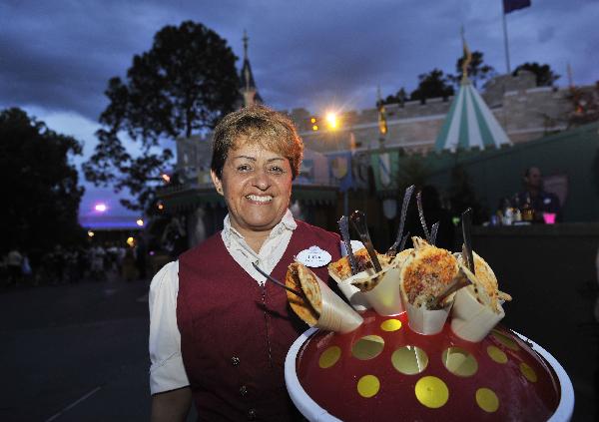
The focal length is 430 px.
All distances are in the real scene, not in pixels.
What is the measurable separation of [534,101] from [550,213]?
871 inches

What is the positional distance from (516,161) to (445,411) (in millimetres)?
10773

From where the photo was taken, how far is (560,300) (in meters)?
4.16

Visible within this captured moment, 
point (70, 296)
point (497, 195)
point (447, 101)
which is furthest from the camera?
point (447, 101)

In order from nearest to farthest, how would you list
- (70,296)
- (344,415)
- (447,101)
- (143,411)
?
(344,415) → (143,411) → (70,296) → (447,101)

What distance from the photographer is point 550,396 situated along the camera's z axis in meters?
0.85

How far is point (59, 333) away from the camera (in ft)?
25.7

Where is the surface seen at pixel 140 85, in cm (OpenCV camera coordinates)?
(-1008, -796, 2714)

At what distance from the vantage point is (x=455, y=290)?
81cm

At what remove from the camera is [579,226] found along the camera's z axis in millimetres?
4047

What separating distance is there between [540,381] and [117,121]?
29.6 meters

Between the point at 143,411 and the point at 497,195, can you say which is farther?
the point at 497,195

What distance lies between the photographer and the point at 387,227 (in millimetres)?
17031

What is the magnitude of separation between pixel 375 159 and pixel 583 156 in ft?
31.6

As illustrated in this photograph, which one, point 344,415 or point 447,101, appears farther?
point 447,101

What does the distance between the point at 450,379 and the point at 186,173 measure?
597 inches

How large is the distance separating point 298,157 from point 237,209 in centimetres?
34

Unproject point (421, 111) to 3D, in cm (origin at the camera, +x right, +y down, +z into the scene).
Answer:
(799, -652, 2802)

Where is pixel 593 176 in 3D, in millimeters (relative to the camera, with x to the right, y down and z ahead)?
(5283, -628, 7703)

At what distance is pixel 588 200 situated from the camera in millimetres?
7867

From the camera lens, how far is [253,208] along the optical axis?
164 cm

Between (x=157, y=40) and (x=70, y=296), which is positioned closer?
(x=70, y=296)

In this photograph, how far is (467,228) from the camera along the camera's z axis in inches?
35.9
